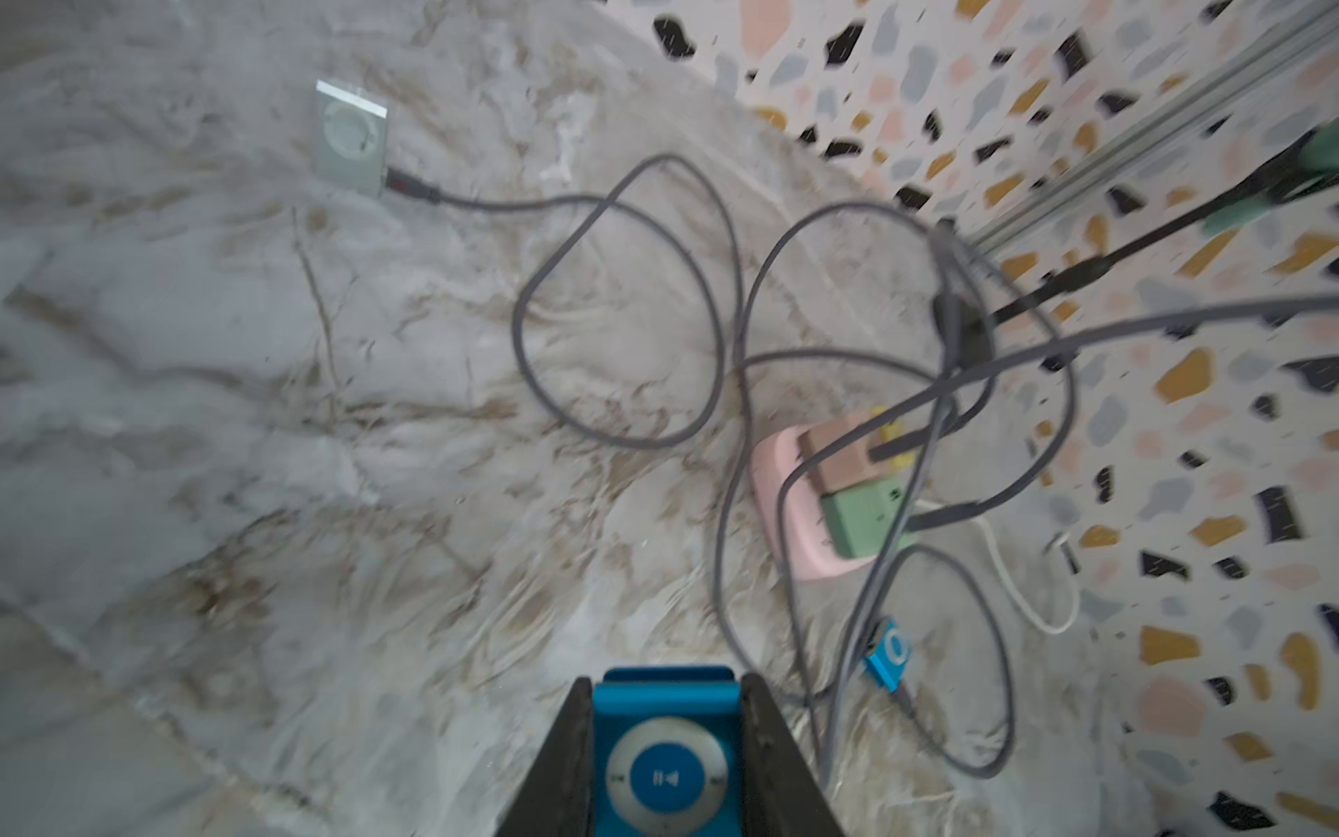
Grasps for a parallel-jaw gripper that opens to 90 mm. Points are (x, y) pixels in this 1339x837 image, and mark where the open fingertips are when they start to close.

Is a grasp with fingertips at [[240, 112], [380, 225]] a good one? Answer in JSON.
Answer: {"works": false, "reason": "misses"}

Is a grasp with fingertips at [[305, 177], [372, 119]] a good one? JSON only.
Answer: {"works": true}

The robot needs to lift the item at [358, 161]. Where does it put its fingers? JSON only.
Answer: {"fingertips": [[280, 94], [410, 204]]}

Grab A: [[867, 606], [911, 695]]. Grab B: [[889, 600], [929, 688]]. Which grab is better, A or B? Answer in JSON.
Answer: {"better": "A", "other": "slips"}

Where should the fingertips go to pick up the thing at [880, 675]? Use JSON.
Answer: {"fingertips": [[882, 711], [884, 598]]}

